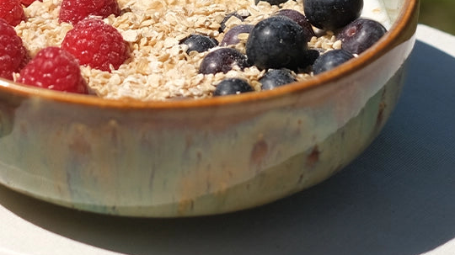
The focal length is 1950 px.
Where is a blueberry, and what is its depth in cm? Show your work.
Pixel: (277, 45)
Edges: (246, 41), (307, 48)
Size in pixels = √((307 - 246)² + (48 - 41)²) = 61 px
Physical size ≈ 1.9 cm
Distance = focal length × physical size / size in pixels = 1950 × 1.9 / 61 = 60.7 cm
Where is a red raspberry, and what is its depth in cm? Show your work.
Pixel: (54, 71)
Edges: (25, 66), (83, 77)
Size in pixels = √((83 - 25)² + (77 - 66)²) = 59 px
Physical size ≈ 1.7 cm
Distance = focal length × physical size / size in pixels = 1950 × 1.7 / 59 = 56.2 cm
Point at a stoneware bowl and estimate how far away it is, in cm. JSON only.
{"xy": [130, 129], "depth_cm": 54.1}
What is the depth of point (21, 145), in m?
0.553
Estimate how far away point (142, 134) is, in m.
0.541
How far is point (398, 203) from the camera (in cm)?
59.5
